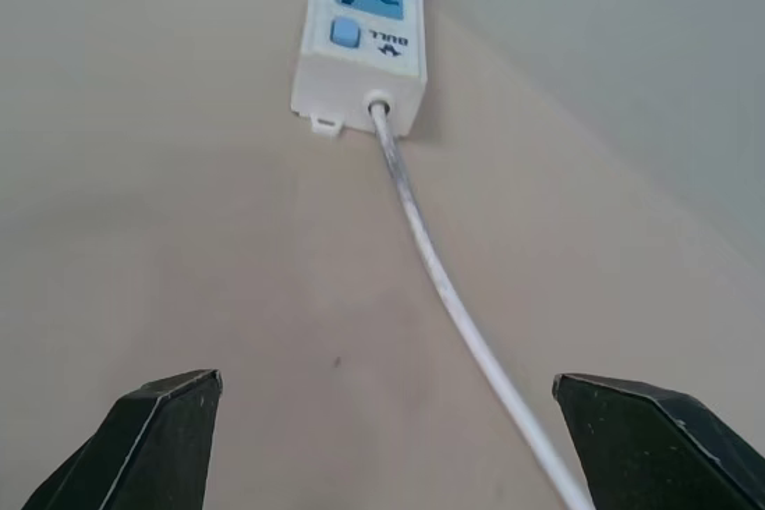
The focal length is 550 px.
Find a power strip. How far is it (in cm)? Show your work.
Location: (362, 59)
Edges: (297, 68), (425, 68)
Size in pixels = 425 - 297 = 128 px
True size ≈ 6.0 cm
Depth = focal length × true size / size in pixels = 550 × 6.0 / 128 = 25.8 cm
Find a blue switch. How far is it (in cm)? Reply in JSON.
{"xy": [344, 28], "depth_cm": 24.6}
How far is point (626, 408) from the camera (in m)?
0.080
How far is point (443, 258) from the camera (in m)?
0.231
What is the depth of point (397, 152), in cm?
25.3
